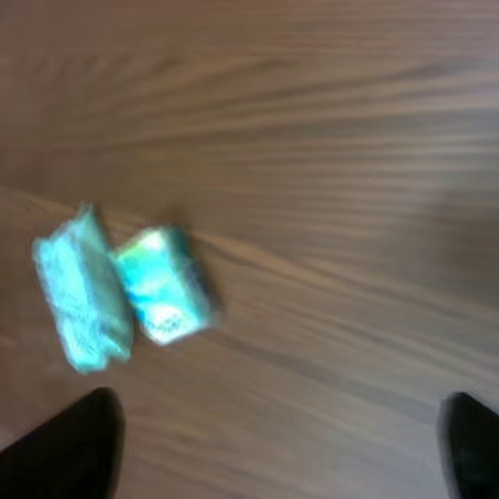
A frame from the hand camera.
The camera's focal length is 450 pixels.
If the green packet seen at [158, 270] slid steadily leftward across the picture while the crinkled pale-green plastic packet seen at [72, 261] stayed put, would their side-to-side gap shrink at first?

yes

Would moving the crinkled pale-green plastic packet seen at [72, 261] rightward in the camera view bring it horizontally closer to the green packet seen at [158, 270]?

yes

